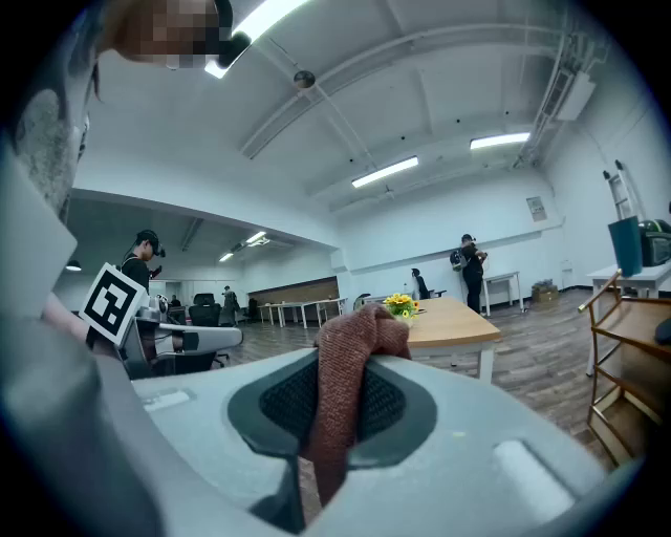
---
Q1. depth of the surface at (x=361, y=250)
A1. about 4.24 m

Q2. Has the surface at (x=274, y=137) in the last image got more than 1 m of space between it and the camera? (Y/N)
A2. Y

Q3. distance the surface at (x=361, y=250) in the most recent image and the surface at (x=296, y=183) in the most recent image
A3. about 2.34 m

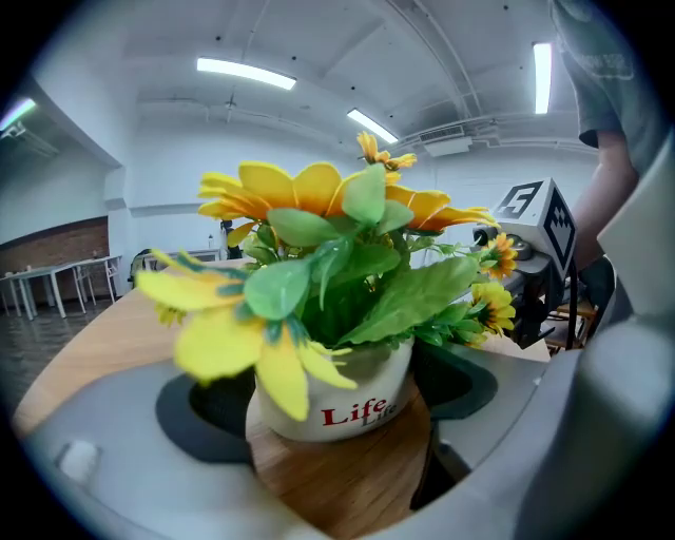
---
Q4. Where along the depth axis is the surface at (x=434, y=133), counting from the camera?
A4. about 2.32 m

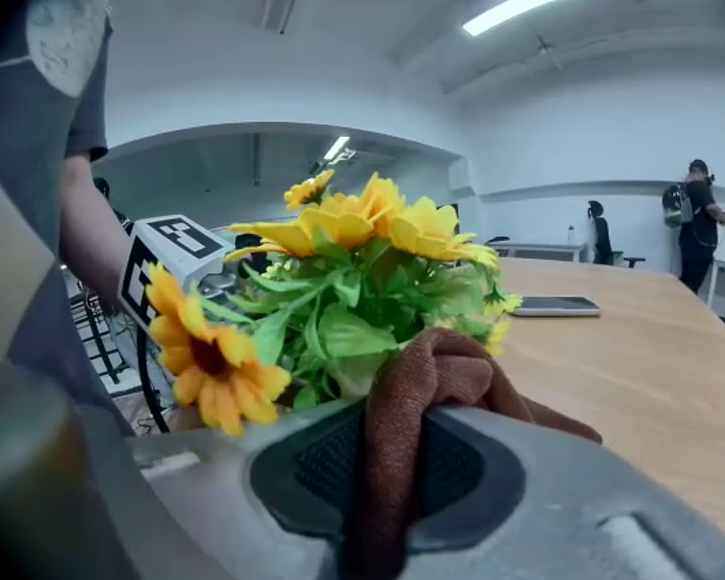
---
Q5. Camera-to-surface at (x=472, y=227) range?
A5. about 3.09 m

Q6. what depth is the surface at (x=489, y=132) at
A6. about 2.31 m

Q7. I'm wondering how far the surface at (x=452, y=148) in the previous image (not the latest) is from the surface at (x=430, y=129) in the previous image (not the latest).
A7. about 0.65 m

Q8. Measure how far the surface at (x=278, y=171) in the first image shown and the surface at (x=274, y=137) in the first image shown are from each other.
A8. about 0.89 m

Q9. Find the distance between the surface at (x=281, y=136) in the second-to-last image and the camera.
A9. about 2.62 m

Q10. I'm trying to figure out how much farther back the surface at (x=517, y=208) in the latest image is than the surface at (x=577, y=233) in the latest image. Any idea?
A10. about 0.68 m

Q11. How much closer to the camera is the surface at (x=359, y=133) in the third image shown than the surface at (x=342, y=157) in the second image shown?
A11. 1.55 m

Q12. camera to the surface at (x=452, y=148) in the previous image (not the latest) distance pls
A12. about 2.43 m

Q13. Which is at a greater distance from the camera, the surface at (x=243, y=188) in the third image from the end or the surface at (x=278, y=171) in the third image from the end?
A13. the surface at (x=278, y=171) in the third image from the end

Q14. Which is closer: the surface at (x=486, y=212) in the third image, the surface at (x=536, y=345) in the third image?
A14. the surface at (x=536, y=345) in the third image

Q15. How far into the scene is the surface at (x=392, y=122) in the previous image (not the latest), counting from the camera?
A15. about 2.63 m

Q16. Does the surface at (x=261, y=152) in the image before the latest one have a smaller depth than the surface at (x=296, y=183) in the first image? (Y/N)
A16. Y

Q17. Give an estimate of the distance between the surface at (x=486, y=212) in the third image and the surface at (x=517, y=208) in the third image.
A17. about 0.55 m

